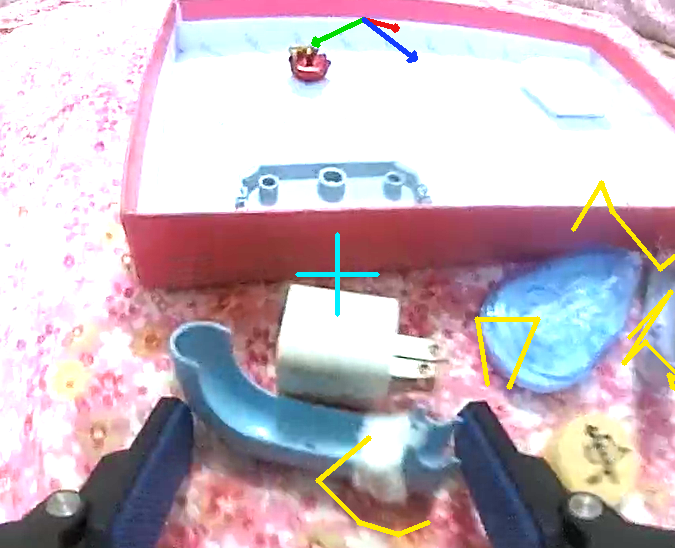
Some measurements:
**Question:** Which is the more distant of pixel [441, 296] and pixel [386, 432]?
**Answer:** pixel [441, 296]

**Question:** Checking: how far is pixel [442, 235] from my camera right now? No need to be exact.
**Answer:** roughly 147 millimetres

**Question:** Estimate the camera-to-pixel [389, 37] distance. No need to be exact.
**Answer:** roughly 263 millimetres

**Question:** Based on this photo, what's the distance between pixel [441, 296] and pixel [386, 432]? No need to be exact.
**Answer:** roughly 58 millimetres

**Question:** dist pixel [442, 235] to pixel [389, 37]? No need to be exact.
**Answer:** roughly 173 millimetres

